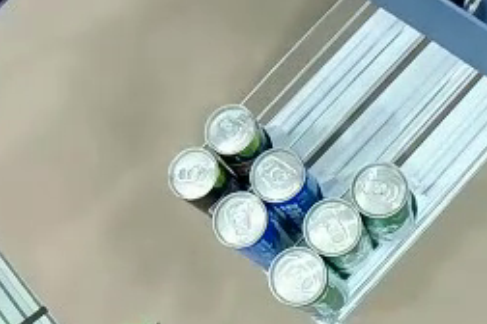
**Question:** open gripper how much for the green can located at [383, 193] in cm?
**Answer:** about 4.7 centimeters

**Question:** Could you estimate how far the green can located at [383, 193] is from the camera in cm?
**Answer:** about 60.6 centimeters

